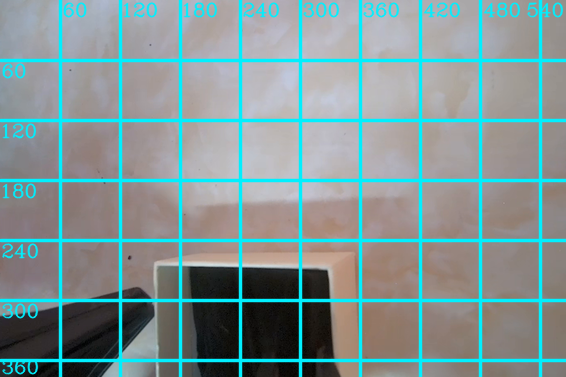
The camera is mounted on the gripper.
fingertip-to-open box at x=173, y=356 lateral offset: left by 57 millimetres
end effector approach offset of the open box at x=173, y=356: 24 millimetres
